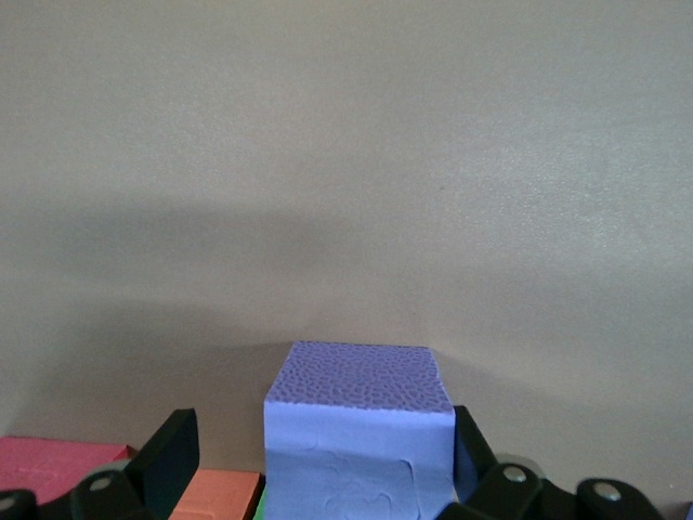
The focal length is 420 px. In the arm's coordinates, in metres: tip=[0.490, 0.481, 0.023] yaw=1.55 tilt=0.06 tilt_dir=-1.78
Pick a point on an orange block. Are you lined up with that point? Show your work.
Orange block: pixel (218, 495)
Where the gripper would land: (321, 414)
Offset right in the image: about -0.050 m
Offset up in the image: about -0.047 m
Image right, in the arm's axes = (cos(yaw), sin(yaw)) = (cos(1.55), sin(1.55)) = (0.021, 1.000)
Image up, in the arm's axes = (-sin(yaw), cos(yaw)) = (-1.000, 0.021)
Move = offset right * image right + offset up * image up = -0.050 * (0.021, 1.000) + (-0.047) * (-1.000, 0.021) = (0.046, -0.051) m
Target = tip + move = (0.490, 0.481) + (0.046, -0.051) = (0.536, 0.430) m
Length of the move = sqrt(0.046^2 + (-0.051)^2) = 0.069 m
Lined up (within 0.02 m)? 0.069 >= 0.02, so no
